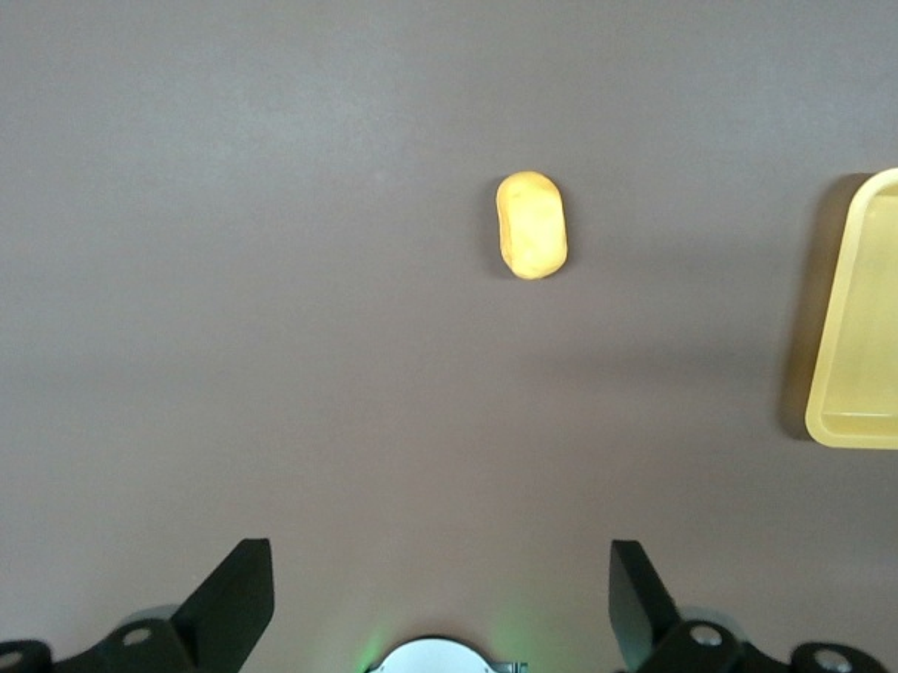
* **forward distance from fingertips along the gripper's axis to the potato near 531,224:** 0.34 m
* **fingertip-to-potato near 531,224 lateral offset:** right by 0.06 m
